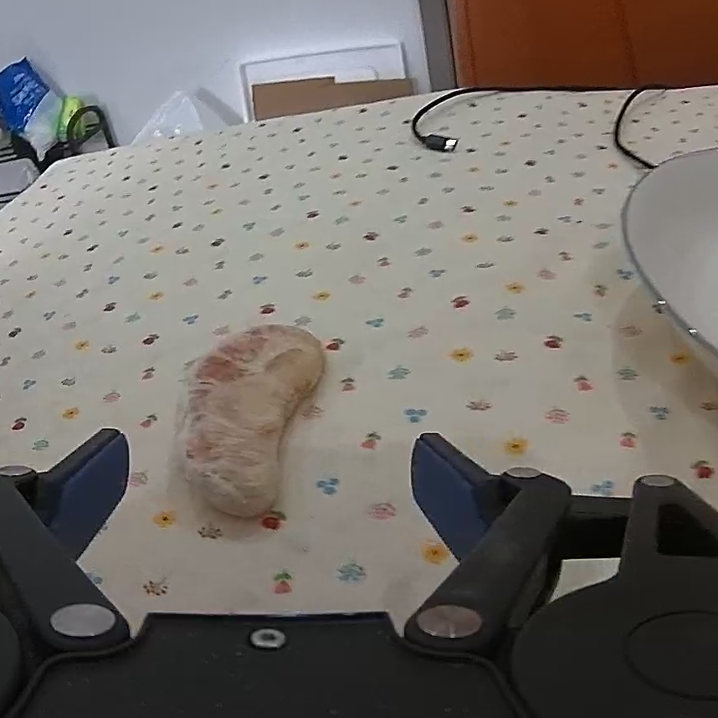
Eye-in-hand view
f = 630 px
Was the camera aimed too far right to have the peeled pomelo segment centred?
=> yes
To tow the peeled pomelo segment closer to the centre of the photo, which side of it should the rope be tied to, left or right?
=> right
